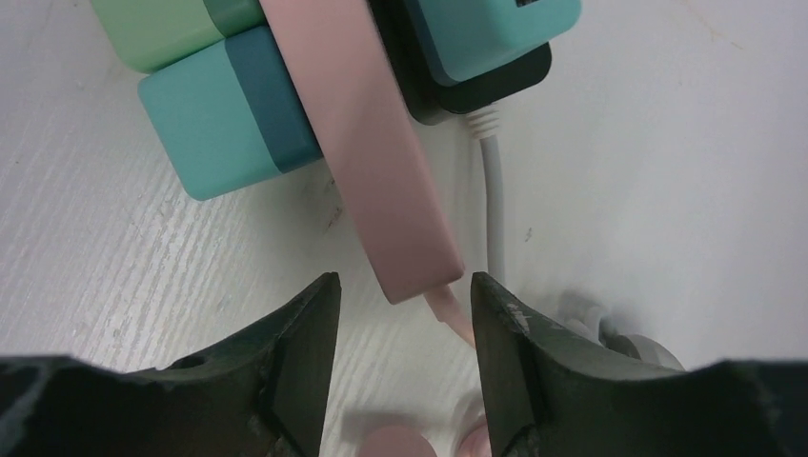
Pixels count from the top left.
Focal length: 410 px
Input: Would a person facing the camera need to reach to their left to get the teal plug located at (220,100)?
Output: no
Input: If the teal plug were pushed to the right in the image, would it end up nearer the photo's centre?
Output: yes
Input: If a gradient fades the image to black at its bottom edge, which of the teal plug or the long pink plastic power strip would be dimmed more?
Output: the teal plug
